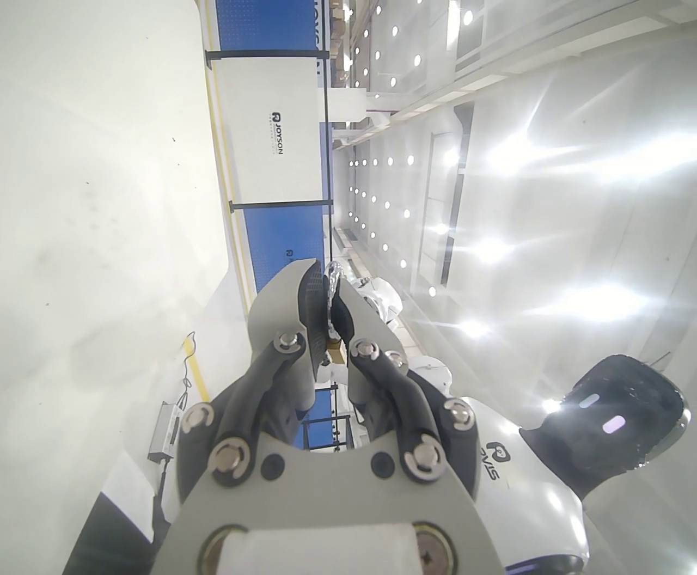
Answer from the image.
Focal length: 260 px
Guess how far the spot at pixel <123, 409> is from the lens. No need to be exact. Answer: 27cm
